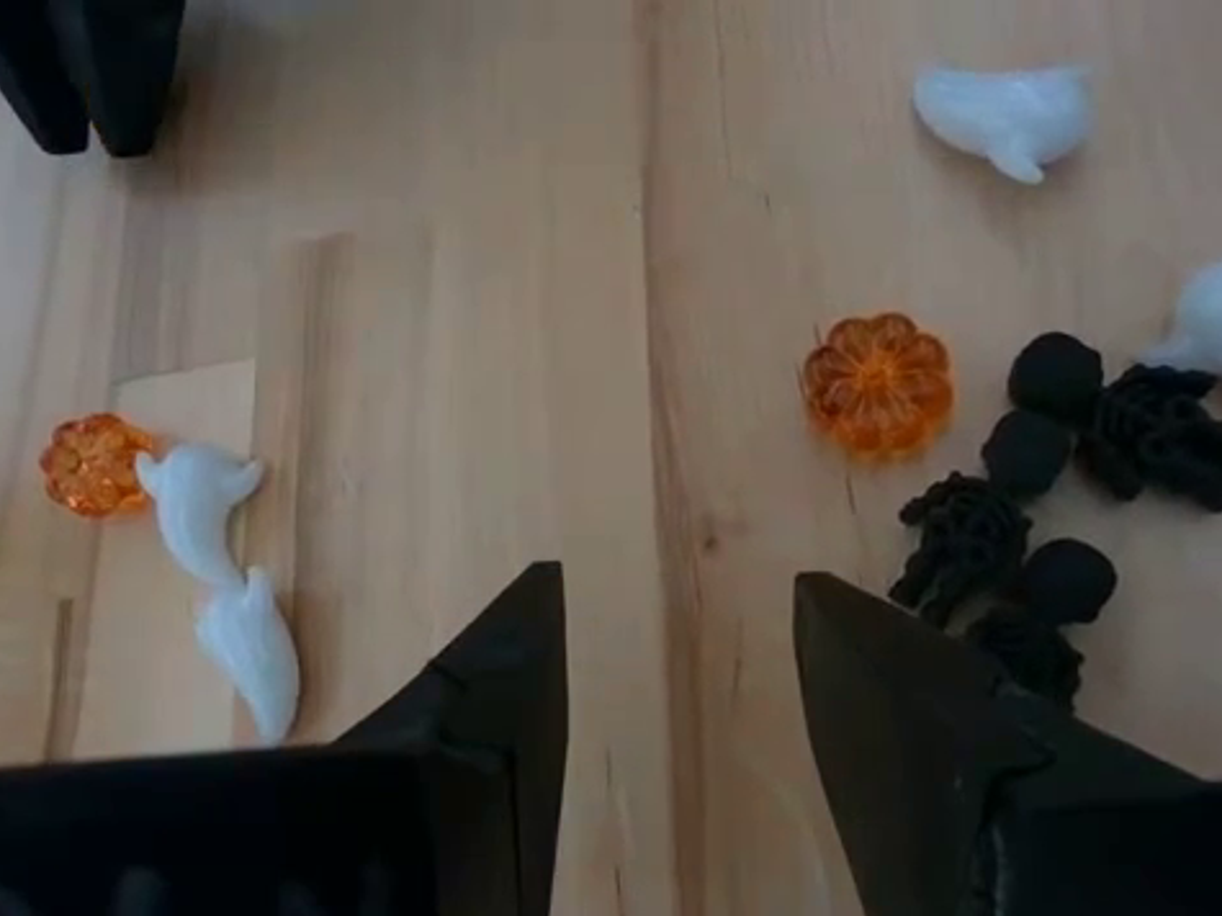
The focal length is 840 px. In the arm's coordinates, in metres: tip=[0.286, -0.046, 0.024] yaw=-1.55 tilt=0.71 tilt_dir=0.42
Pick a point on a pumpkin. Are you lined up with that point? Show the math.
Pumpkin: pixel (878, 382)
Spot straight below the gripper: (771, 636)
Offset right in the picture: about 0.021 m
Offset up in the picture: about 0.038 m
Picture right, in the arm's axes = (cos(yaw), sin(yaw)) = (cos(-1.55), sin(-1.55)) = (0.021, -1.000)
Picture up, in the arm's axes = (-sin(yaw), cos(yaw)) = (1.000, 0.021)
Move = offset right * picture right + offset up * picture up = 0.021 * (0.021, -1.000) + 0.038 * (1.000, 0.021) = (0.038, -0.020) m
New position = tip + move = (0.286, -0.046) + (0.038, -0.020) = (0.324, -0.066) m
Length of the move = sqrt(0.038^2 + (-0.020)^2) = 0.043 m
Lined up (within 0.02 m)? 0.043 >= 0.02, so no
